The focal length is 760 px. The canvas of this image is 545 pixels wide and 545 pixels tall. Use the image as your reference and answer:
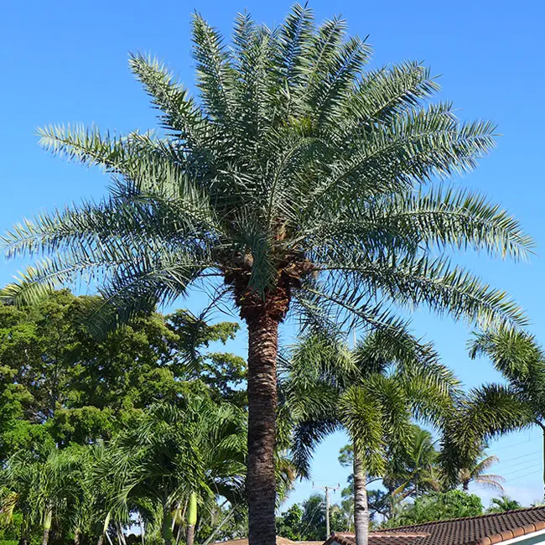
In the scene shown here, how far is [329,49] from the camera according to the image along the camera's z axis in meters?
13.6

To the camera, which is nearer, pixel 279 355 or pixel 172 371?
pixel 279 355

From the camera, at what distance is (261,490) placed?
39.3ft

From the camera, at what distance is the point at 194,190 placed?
12.3 m

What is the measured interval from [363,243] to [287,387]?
8714mm

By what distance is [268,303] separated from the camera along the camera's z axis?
12.9m

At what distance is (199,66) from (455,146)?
4.60 m

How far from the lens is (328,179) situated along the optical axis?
12.5 meters

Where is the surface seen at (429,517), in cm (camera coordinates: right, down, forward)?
(833, 1299, 4028)

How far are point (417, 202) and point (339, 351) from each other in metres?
4.85

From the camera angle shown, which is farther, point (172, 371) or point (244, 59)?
point (172, 371)

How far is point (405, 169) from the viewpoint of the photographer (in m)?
12.5

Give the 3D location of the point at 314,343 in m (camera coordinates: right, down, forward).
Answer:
(1.02, 1.71, 18.38)

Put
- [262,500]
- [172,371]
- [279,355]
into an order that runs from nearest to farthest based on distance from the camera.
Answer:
[262,500]
[279,355]
[172,371]

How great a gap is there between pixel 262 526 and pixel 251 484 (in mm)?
666

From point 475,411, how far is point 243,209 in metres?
11.9

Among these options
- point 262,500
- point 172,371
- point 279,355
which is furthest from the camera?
point 172,371

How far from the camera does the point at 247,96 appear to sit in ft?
40.8

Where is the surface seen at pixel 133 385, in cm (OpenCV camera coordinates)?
(-587, 477, 3219)

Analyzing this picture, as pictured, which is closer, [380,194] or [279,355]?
[380,194]

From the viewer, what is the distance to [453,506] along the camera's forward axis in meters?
40.1

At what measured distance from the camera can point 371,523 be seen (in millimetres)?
60938

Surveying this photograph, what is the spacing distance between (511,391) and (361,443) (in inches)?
298
